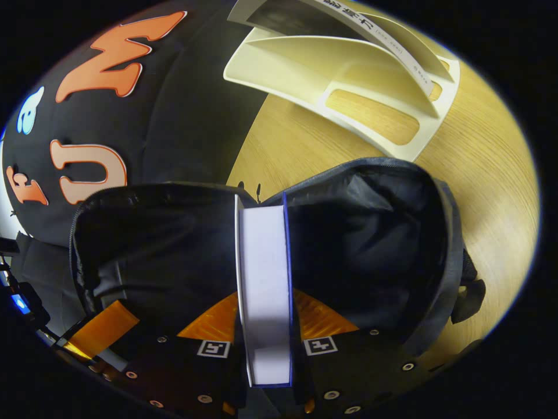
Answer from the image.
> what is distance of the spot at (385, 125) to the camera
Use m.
0.179
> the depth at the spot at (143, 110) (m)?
0.324
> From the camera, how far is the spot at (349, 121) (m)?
0.226
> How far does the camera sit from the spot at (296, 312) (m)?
0.101
